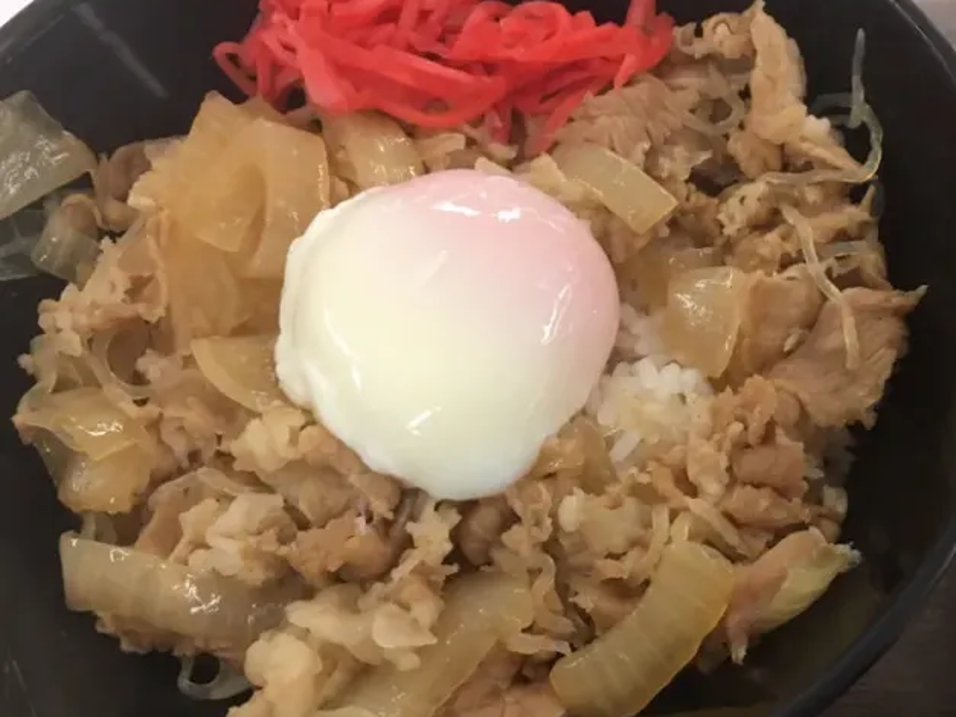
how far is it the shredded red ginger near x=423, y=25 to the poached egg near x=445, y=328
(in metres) Just about 0.060 m.
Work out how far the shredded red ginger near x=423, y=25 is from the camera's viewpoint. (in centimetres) The shredded red ginger near x=423, y=25 sits about 31.3 cm away.
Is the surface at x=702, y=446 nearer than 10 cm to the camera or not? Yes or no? No.
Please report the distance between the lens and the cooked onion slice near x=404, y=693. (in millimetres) Somewhere near 276 mm.
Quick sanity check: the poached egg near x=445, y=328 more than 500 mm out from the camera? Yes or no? No.
